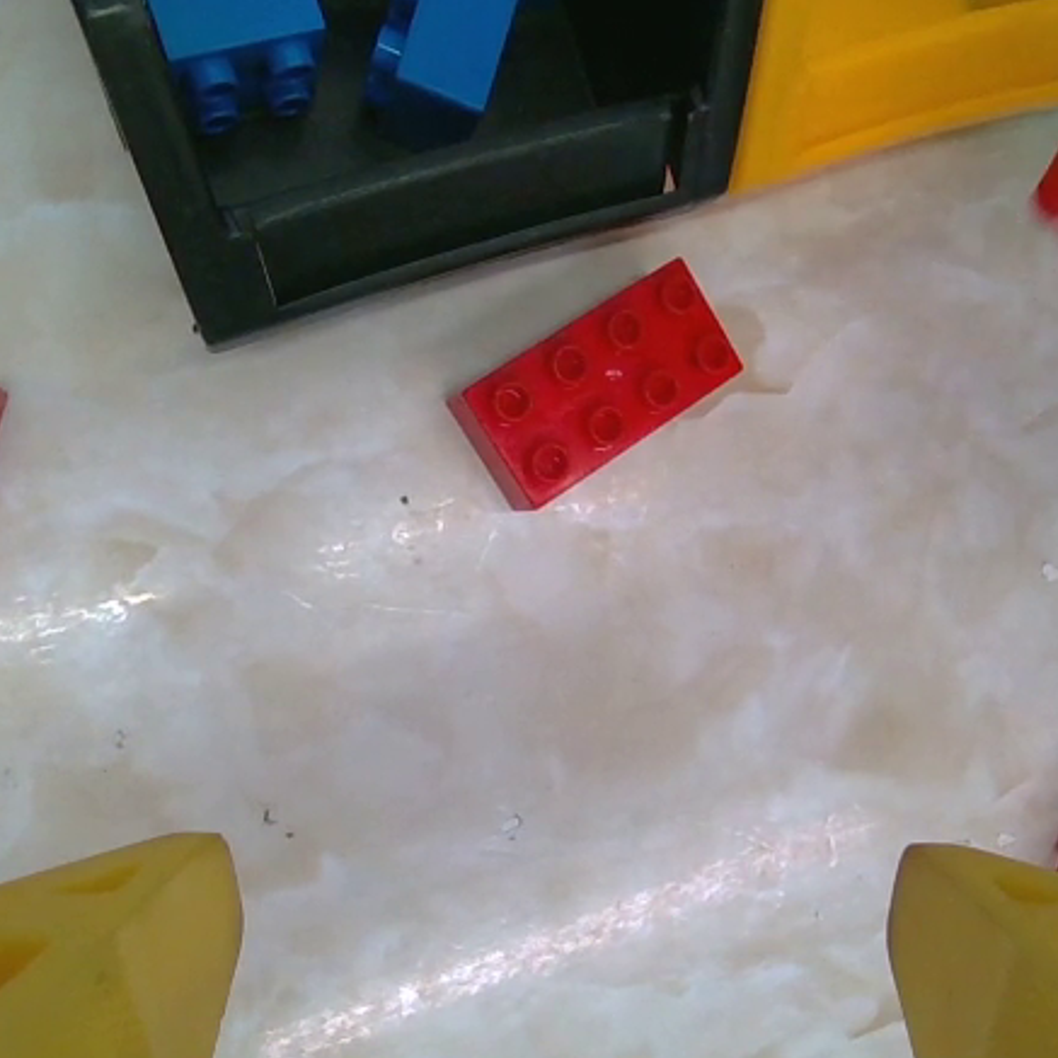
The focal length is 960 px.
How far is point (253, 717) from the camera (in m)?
0.217
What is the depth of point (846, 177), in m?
0.262
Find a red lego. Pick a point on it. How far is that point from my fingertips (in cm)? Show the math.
Where the fingertips would meet: pixel (565, 888), depth ≈ 9.4 cm
Red lego: pixel (630, 364), depth ≈ 22.3 cm
Forward = object depth - fingertip depth = 22.3 - 9.4 = 12.9 cm
Right of the fingertips ≈ 1.6 cm
Down from the fingertips ≈ -7.5 cm
Distance = sqrt(forward^2 + right^2 + down^2) = sqrt(12.9^2 + 1.6^2 + (-7.5)^2) = 15.0 cm
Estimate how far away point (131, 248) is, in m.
0.207
